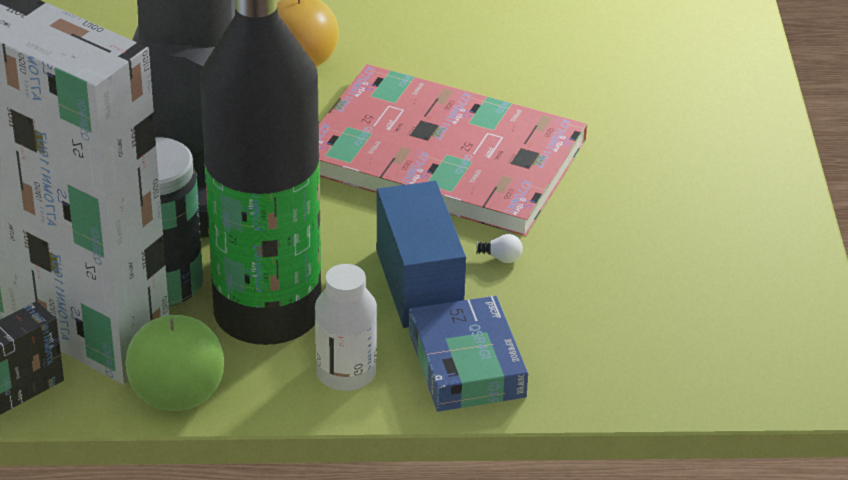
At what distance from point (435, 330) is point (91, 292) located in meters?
0.27

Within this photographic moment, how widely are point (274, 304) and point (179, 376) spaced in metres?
0.11

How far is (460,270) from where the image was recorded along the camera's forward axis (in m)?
1.73

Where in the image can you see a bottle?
(262, 177)

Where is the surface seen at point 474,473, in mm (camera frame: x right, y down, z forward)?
(64, 297, 2766)

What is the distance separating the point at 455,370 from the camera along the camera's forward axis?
65.97 inches

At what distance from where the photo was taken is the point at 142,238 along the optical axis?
1.64m

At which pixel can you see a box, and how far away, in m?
[467, 353], 1.691 m

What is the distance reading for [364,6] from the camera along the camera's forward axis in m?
2.10

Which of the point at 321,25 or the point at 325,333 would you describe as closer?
the point at 325,333

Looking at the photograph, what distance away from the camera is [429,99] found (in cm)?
195.7

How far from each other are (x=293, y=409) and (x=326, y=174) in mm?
288

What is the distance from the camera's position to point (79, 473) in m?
2.75

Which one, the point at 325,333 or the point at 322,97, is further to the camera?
the point at 322,97

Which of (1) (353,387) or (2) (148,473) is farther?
(2) (148,473)

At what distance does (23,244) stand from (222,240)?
15.2cm

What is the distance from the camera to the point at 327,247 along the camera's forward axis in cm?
182.7

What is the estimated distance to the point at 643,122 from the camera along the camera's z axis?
1.97 metres

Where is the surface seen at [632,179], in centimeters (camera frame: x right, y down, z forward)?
(18.3, -5.3, 190.4)
